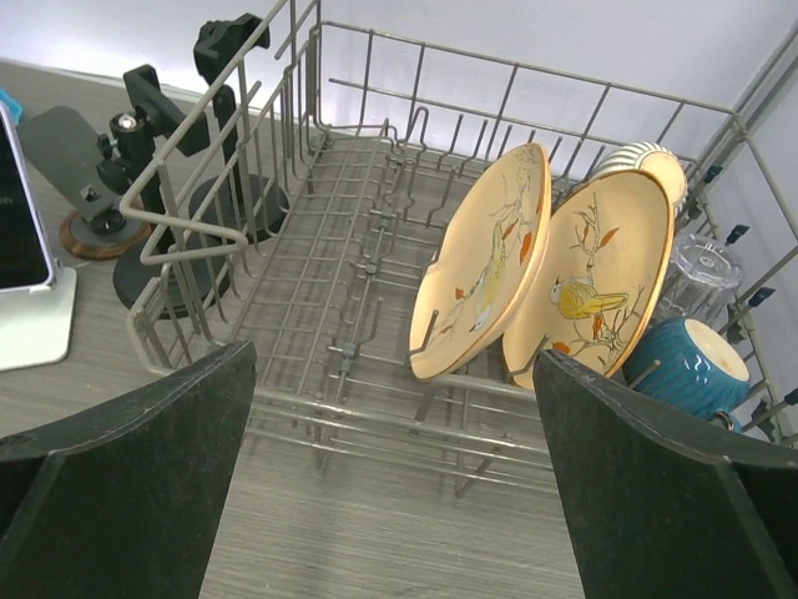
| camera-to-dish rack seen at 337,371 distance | 45.4 centimeters |
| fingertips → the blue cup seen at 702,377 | 31.4 centimeters |
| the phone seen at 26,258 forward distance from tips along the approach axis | 19.2 centimeters |
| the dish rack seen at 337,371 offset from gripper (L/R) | 5.7 centimeters left |
